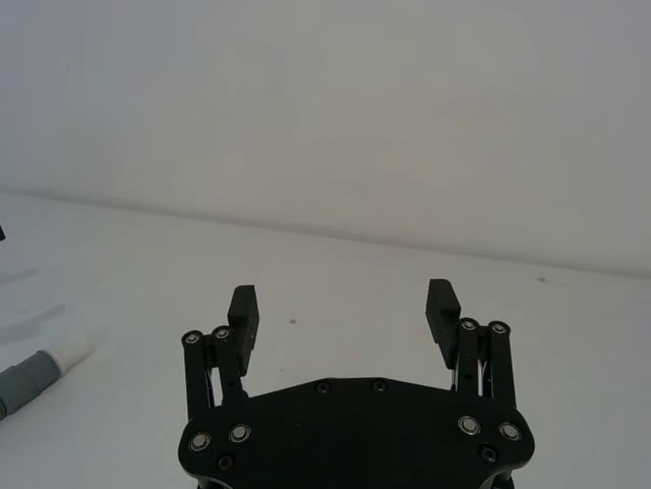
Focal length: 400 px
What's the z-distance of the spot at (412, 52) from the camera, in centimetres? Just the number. 36.0
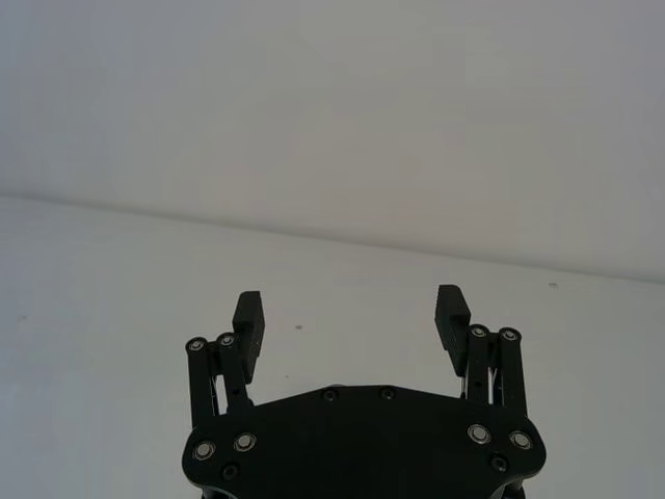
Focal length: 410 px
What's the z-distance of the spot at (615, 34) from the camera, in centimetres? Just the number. 32.4
